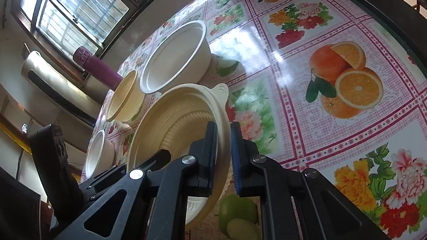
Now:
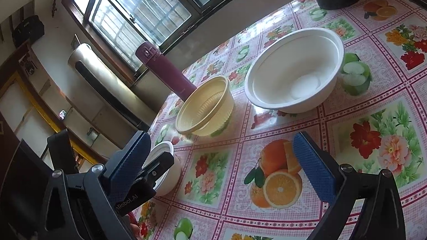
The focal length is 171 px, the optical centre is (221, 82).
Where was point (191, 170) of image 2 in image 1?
[120, 150]
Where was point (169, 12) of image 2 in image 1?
[108, 8]
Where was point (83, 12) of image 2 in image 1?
[30, 19]
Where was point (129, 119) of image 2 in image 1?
[84, 120]
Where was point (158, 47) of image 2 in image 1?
[100, 44]
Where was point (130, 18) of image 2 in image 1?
[73, 19]
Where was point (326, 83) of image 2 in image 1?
[180, 70]
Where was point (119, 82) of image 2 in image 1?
[70, 85]
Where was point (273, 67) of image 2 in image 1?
[167, 58]
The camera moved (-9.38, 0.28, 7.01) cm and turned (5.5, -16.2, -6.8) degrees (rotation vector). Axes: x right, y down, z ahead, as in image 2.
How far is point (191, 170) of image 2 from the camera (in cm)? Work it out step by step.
Same point in image 1: (120, 150)
Lens distortion: too large to triangulate
Depth ≈ 27.1 cm
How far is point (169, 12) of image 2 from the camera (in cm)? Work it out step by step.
Same point in image 1: (108, 8)
Lens distortion: too large to triangulate
Depth ≈ 152.4 cm
